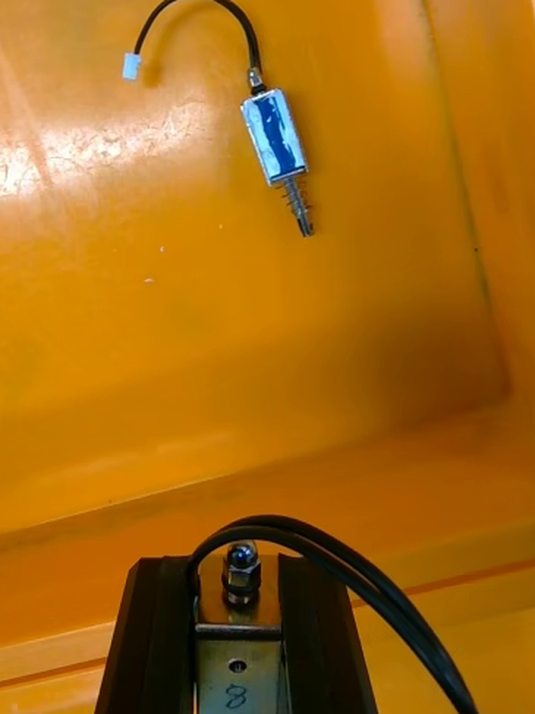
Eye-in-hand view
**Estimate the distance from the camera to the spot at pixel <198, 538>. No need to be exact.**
230 mm

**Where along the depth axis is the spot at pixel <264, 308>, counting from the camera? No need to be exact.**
233 mm

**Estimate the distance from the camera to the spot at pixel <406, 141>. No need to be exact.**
212 mm

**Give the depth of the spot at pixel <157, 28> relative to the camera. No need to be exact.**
196 mm

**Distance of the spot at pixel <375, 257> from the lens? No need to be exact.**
227 mm

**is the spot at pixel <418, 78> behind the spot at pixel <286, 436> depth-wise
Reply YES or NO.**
NO

